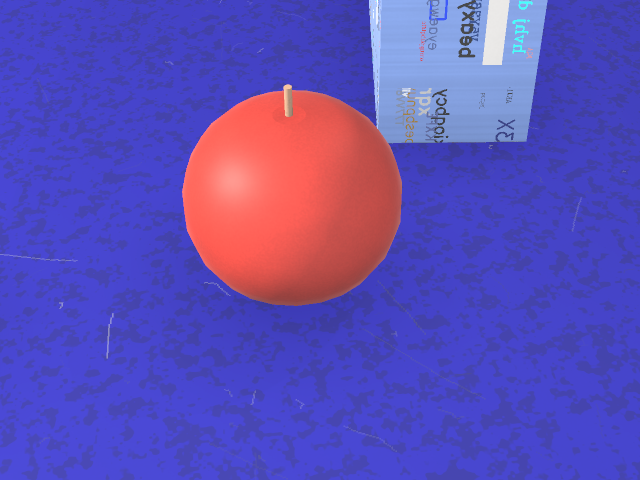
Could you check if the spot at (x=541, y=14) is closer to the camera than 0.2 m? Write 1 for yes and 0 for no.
0
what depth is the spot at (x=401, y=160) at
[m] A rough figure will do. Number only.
0.40
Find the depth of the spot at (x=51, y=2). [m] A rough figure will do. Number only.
0.50
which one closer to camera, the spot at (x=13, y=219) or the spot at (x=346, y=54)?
spot at (x=13, y=219)
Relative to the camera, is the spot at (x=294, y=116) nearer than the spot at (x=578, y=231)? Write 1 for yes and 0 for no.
1
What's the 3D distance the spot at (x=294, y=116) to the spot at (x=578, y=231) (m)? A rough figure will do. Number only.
0.12
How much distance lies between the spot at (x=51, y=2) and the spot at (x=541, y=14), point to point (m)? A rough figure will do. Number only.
0.26
